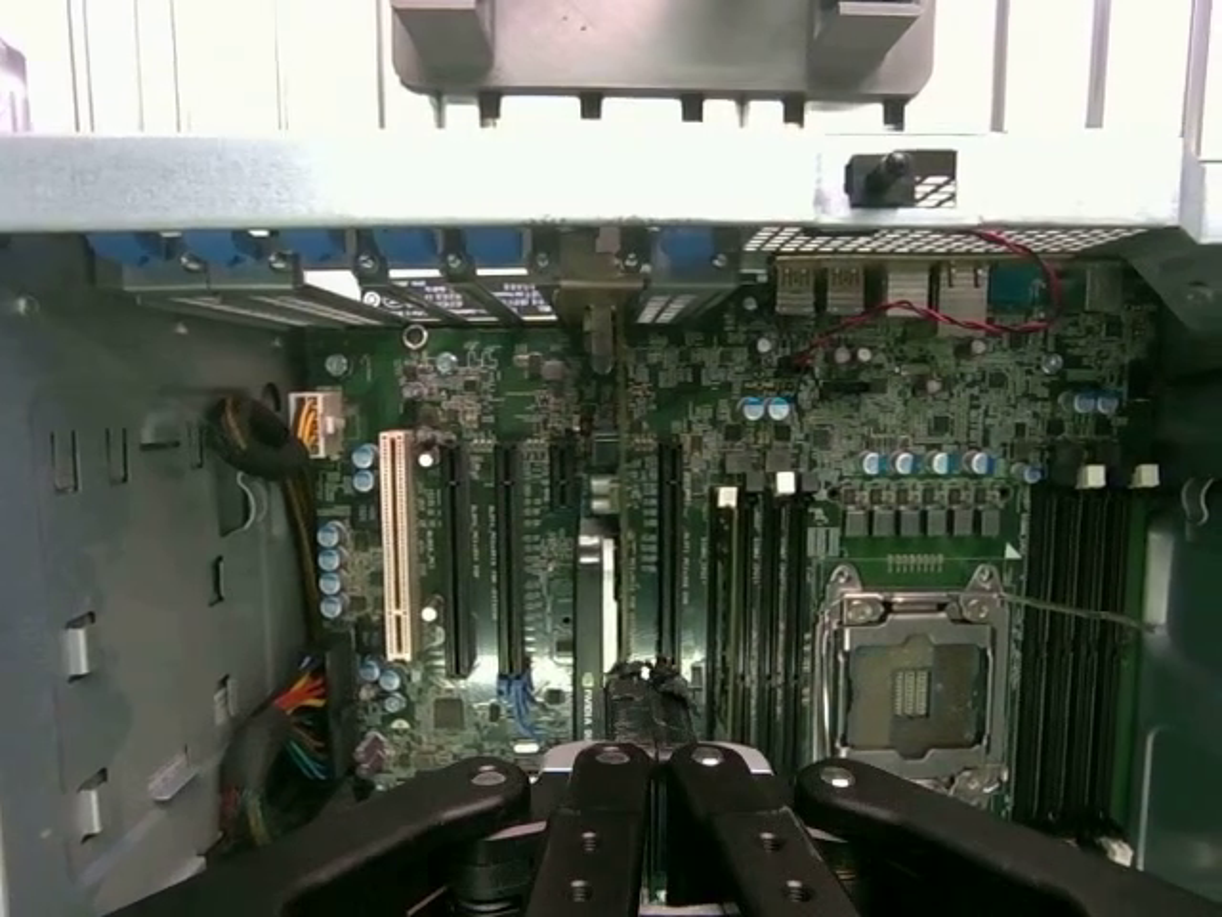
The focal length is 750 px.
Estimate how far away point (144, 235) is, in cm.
15.9
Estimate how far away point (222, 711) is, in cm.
23.2
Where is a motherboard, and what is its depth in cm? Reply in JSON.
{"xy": [757, 514], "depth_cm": 28.5}
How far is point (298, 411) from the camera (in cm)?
25.7
